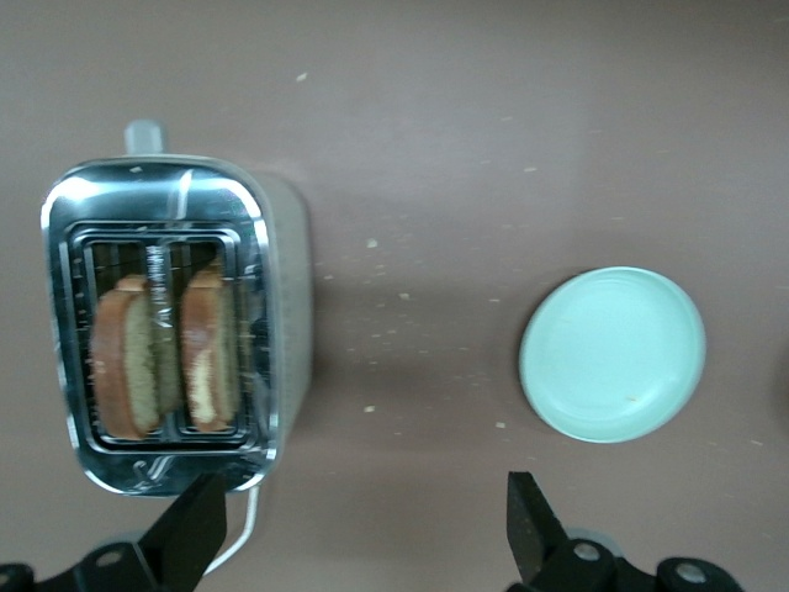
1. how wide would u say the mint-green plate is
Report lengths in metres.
About 0.205 m, judging by the image.
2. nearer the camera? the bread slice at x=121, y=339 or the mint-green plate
Should be the bread slice.
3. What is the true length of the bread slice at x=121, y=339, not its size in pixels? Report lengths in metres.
About 0.099 m, I think.
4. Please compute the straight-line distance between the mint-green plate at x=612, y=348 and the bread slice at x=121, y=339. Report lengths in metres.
Around 0.475 m.
